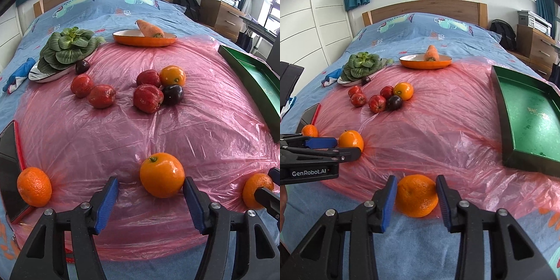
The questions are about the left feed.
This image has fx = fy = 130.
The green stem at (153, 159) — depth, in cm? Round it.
Around 11 cm
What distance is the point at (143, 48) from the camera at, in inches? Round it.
Around 10 in
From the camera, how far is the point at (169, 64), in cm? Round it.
Around 20 cm
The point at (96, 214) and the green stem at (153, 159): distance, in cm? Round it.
Around 6 cm
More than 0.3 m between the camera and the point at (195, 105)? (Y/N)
N
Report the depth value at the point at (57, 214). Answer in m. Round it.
Around 0.07 m
